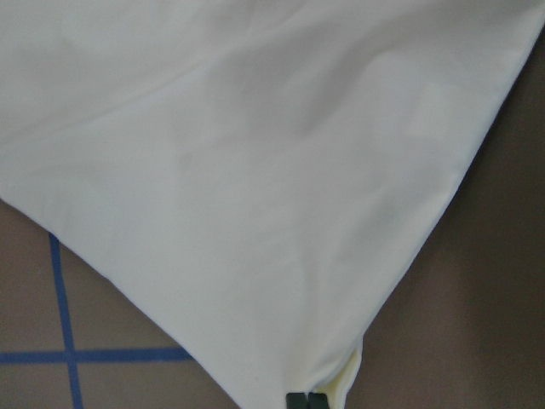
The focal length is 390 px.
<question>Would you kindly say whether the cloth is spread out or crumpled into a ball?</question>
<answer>Spread out</answer>
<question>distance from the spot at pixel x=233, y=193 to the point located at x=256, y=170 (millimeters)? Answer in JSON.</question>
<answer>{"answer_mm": 21}</answer>
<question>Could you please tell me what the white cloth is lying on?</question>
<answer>A brown surface with blue lines</answer>
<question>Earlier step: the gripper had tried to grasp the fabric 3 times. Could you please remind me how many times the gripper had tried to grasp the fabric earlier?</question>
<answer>3 times</answer>
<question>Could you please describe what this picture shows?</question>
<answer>A white cloth is spread over a brown surface marked with crossing blue lines, with a small dark object at the bottom edge of the view.</answer>
